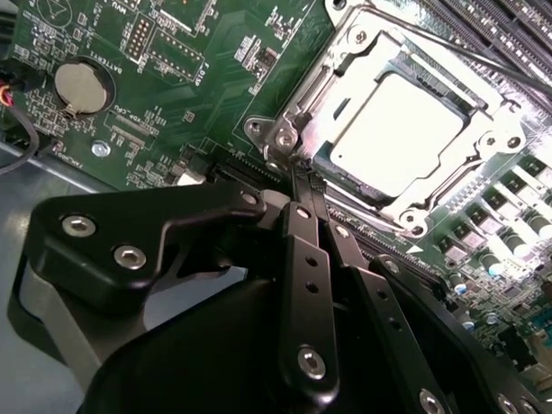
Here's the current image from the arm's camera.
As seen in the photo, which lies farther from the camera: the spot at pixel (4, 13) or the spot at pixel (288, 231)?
The spot at pixel (4, 13).
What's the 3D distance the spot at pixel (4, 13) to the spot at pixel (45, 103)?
3.7 centimeters.
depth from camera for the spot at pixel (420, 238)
18.0 centimeters.
